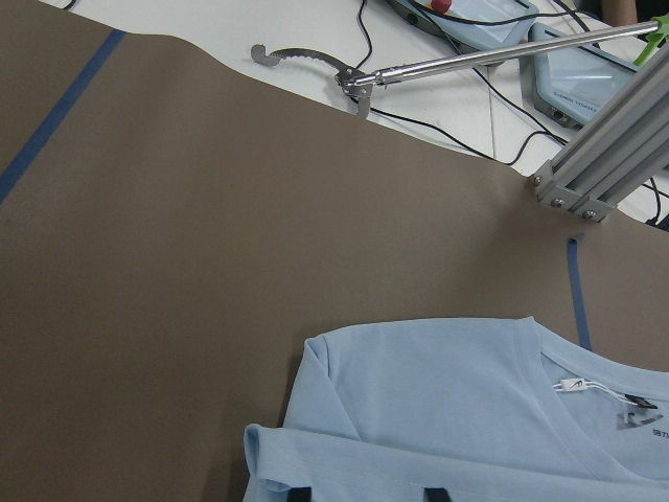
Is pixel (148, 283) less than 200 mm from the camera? Nope.
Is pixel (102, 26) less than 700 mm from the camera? Yep.
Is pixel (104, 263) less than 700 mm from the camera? Yep.
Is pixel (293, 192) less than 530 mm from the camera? Yep.
